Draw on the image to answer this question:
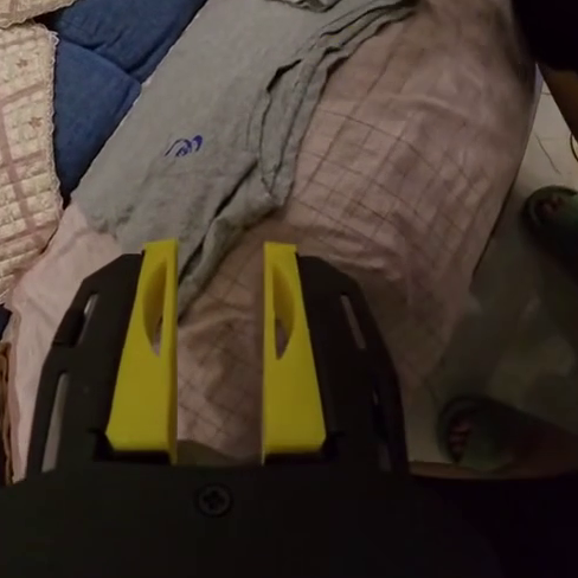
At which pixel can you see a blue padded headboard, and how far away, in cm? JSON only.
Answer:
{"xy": [121, 32], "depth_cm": 71.0}

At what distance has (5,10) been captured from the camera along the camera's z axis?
1.701 ft

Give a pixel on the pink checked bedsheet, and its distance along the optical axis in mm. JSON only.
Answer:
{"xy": [404, 140], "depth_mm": 278}

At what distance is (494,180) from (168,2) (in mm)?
1001

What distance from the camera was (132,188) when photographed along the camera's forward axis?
1.663ft

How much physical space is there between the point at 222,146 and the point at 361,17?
233 mm

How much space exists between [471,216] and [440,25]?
8.32 inches

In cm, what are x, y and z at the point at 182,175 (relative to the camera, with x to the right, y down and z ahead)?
(-13.9, -15.0, 41.0)

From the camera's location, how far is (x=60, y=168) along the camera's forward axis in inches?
29.40

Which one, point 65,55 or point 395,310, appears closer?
point 395,310

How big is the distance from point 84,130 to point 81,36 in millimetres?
330

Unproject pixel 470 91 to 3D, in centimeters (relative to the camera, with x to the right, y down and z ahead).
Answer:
(20.8, -20.0, 29.8)

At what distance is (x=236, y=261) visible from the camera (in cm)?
30.0

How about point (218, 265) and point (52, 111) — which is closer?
point (218, 265)

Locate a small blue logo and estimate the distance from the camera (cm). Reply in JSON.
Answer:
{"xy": [182, 146], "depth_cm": 44.6}

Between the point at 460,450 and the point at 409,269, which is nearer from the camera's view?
the point at 409,269

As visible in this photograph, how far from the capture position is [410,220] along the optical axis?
29.7 centimetres

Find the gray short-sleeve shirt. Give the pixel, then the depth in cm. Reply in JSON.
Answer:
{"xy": [216, 127], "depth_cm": 40.7}

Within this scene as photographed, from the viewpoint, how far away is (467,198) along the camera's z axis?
12.81 inches

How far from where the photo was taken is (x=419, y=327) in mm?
363

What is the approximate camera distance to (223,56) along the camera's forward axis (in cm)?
48.8
